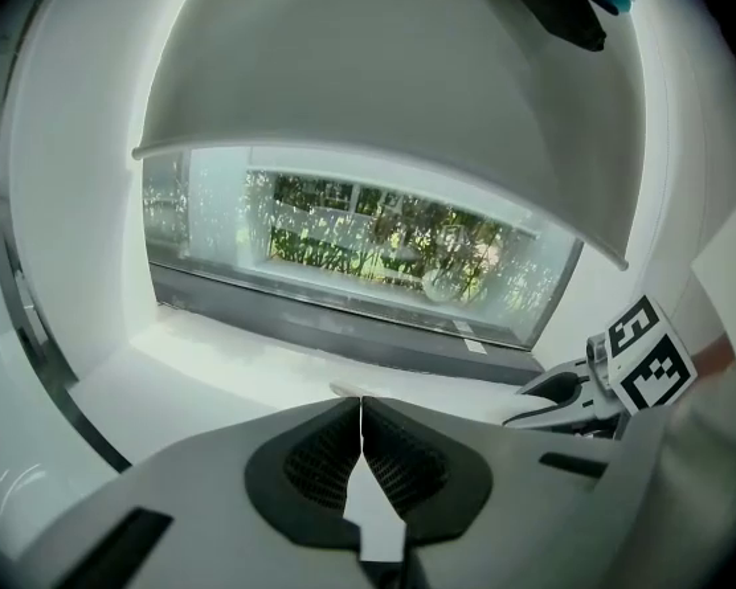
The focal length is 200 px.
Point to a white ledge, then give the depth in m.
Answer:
[201, 362], 0.251 m

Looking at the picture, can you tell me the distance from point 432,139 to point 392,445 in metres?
0.207

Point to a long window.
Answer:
(375, 249)

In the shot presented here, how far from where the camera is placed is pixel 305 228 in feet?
1.702

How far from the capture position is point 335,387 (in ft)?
0.914

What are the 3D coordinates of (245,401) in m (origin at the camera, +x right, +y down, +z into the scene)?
(-0.164, 0.143, 0.221)

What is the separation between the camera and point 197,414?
0.177 metres

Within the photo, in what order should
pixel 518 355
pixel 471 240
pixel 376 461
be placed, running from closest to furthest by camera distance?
1. pixel 376 461
2. pixel 518 355
3. pixel 471 240

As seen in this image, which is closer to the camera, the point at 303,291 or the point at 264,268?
the point at 303,291

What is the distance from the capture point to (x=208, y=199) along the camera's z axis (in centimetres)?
45.5

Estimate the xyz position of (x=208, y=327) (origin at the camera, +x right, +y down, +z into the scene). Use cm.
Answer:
(-30.9, 6.2, 32.0)

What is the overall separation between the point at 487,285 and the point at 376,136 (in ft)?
1.550

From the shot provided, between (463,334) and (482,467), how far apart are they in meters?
0.409

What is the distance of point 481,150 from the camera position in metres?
0.137

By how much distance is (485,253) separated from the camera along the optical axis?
469mm

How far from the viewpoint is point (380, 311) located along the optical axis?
422 millimetres

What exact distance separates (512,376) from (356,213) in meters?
0.519

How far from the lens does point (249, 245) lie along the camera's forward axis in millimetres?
518

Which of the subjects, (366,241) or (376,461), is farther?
(366,241)
